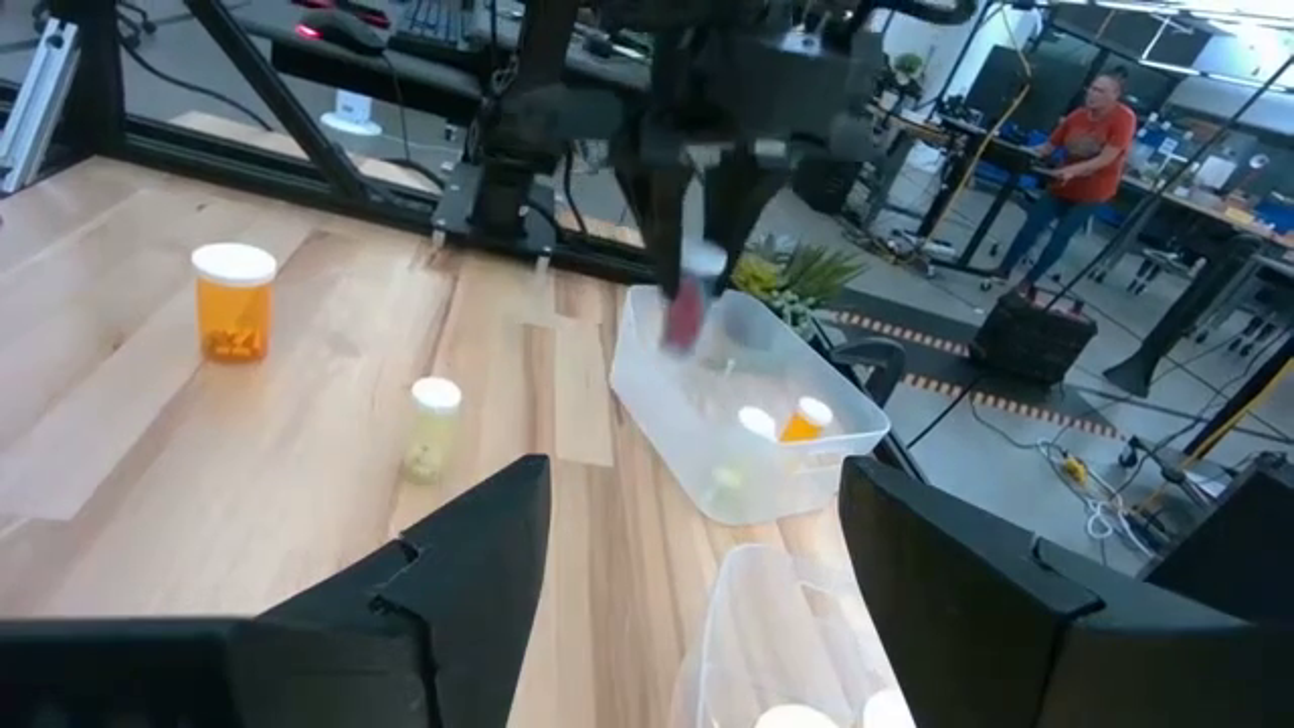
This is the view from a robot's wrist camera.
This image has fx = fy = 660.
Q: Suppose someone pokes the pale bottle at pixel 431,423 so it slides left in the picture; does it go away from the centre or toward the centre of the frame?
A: Away from the centre.
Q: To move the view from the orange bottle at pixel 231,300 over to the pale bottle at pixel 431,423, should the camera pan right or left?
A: Right.
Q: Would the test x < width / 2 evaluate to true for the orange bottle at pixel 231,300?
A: Yes.
